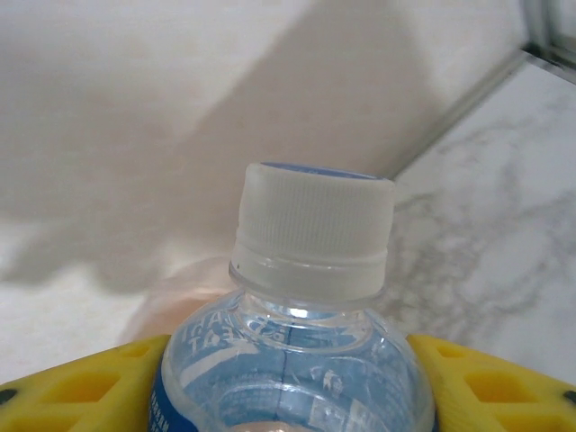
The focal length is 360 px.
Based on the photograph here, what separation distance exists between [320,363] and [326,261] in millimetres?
23

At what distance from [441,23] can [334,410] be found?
525 mm

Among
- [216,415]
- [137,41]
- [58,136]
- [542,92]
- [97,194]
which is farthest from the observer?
[542,92]

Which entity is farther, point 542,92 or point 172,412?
point 542,92

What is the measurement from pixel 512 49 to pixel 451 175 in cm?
21.8

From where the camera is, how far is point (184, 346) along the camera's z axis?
0.085m

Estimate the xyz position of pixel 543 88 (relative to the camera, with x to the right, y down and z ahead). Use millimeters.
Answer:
(352, -180, 484)

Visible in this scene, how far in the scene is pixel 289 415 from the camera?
73mm

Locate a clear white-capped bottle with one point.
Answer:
(310, 243)

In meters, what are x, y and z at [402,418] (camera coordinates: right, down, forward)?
(0.025, 0.043, 0.076)

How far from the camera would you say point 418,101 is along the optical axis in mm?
539

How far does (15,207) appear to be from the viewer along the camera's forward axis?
0.414m

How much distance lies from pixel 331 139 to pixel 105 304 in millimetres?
459

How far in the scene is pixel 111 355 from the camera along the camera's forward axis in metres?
0.078

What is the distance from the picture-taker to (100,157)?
41.0cm

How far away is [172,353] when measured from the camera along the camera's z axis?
3.29 inches

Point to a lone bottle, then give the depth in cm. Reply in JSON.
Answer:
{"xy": [297, 360], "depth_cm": 8.0}

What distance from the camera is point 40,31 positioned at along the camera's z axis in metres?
0.310
